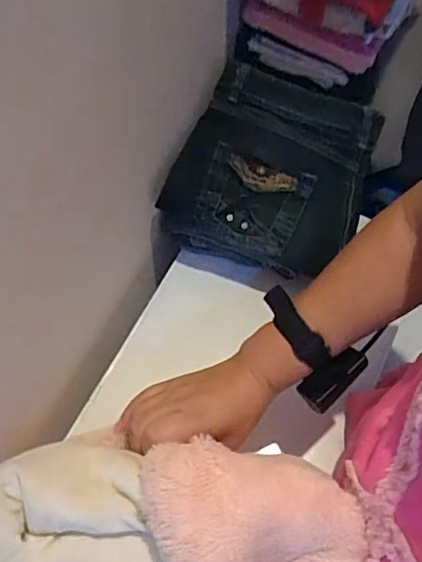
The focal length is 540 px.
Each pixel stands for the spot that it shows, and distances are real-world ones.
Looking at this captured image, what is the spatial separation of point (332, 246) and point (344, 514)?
35.2 centimetres

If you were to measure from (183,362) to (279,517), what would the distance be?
0.308m

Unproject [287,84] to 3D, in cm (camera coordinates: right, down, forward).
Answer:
(9.3, -23.8, 67.7)

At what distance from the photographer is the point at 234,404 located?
1.570ft

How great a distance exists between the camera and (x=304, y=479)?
417mm

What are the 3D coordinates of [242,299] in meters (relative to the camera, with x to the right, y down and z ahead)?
(0.042, 0.025, 0.721)

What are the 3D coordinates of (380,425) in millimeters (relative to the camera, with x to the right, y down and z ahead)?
(137, 117, 435)

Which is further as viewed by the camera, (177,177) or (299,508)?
(177,177)

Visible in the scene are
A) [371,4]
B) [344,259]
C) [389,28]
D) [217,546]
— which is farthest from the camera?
[389,28]

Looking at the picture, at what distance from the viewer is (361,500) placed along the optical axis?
15.85 inches

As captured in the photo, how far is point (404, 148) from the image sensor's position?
2.345ft

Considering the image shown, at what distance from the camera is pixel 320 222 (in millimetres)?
664

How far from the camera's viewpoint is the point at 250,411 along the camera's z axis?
48.7cm

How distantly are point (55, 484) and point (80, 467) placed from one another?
2.3 centimetres

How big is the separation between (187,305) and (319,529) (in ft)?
1.219

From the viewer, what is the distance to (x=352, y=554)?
39.5cm

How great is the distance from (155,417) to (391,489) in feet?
0.662

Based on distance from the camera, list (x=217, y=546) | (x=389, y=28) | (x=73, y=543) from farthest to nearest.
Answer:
(x=389, y=28) → (x=73, y=543) → (x=217, y=546)

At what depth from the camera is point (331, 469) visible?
0.602 meters

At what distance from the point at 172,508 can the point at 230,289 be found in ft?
1.213

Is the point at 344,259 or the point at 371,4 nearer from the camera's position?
the point at 344,259

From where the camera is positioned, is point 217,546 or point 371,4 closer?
point 217,546

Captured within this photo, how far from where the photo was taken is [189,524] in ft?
1.284
